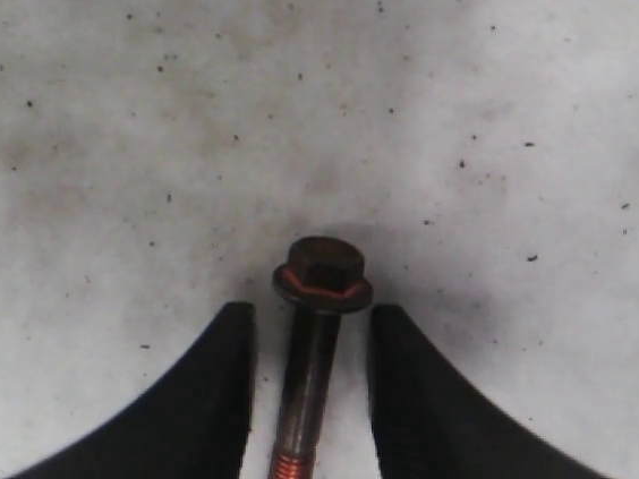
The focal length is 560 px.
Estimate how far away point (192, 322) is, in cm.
13.2
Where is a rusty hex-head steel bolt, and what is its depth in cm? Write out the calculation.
Position in the image: (312, 378)
Edge pixels: (319, 438), (324, 237)
Span in the image = √((324 − 319)² + (438 − 237)²) = 201 px
True span ≈ 4.5 cm
Depth = focal length × true span / span in the image = 560 × 4.5 / 201 = 12.5 cm
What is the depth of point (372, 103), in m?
0.118
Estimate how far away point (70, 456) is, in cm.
6.3
